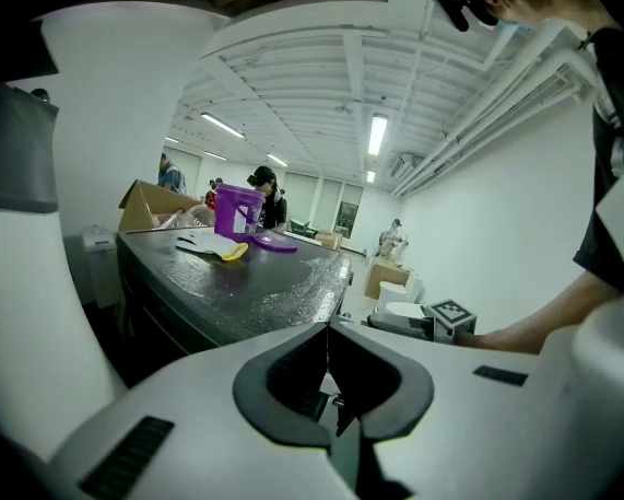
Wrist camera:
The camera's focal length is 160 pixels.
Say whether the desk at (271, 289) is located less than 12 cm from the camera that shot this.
No

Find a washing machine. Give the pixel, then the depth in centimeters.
No washing machine visible

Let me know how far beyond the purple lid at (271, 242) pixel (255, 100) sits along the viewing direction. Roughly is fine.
150 cm

